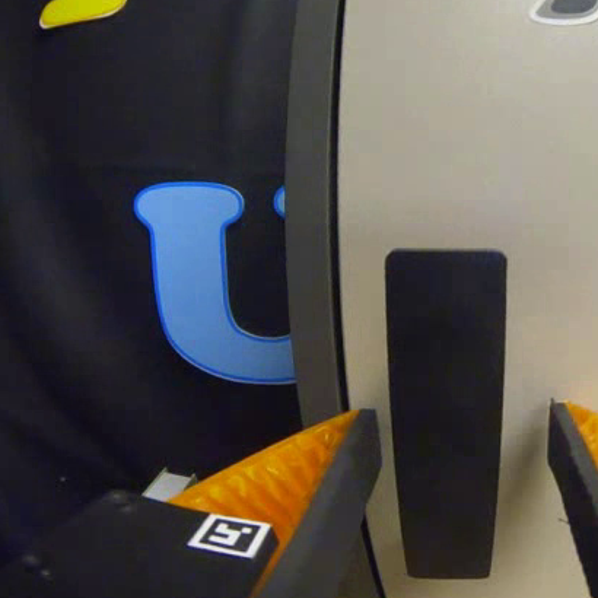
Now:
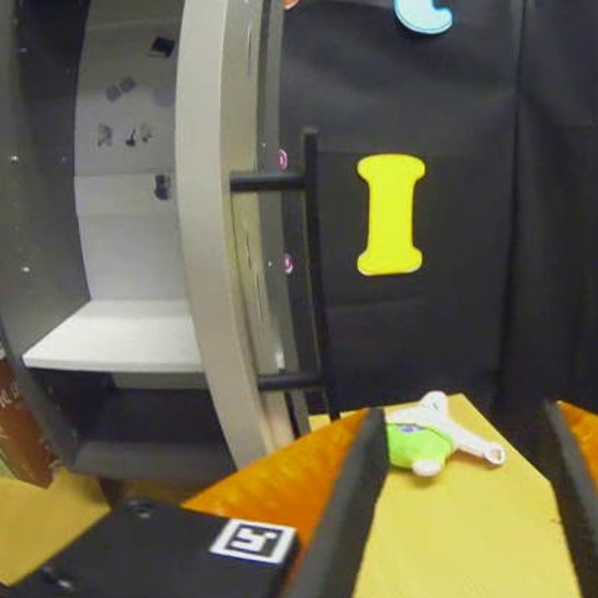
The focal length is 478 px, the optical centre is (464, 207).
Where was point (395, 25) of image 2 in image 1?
out of view
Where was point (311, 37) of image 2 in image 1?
out of view
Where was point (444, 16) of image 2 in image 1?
out of view
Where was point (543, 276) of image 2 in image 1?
out of view
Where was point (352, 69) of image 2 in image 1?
out of view
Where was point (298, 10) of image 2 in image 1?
out of view
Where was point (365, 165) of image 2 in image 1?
out of view
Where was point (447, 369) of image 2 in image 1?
out of view
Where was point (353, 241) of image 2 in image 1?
out of view
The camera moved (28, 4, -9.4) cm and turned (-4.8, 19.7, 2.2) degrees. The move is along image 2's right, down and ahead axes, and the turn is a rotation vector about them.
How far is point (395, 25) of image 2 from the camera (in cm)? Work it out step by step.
Match in image 1: out of view, so can't triangulate
Estimated depth: about 109.5 cm
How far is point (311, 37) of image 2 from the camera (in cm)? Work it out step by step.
Match in image 1: out of view, so can't triangulate
Estimated depth: about 99.8 cm
